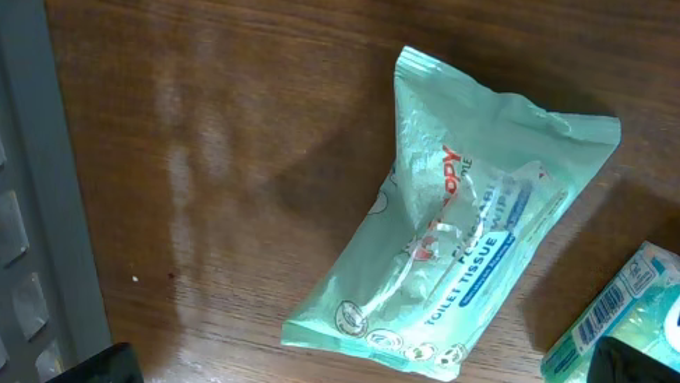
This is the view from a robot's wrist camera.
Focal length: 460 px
Query: Compare pixel 154,229 with pixel 613,172: which one is closer to the camera?
Result: pixel 613,172
Query: What's the distance to pixel 630,9 from the camera position? Report lengths in cm.
Result: 14.5 centimeters
Query: How far away from the viewer does pixel 538,102 sit? Report lengths in cm.
Result: 16.3 centimeters
Query: How far is pixel 154,229 located from pixel 42,362? Report lengths in cm.
Result: 7.2 centimeters
Query: need distance pixel 613,172 to pixel 538,102
Report lengths in cm.
Result: 4.1 centimeters
Query: What's the 3D distance pixel 630,9 to pixel 43,55? Report lengths in cm.
Result: 22.3 centimeters
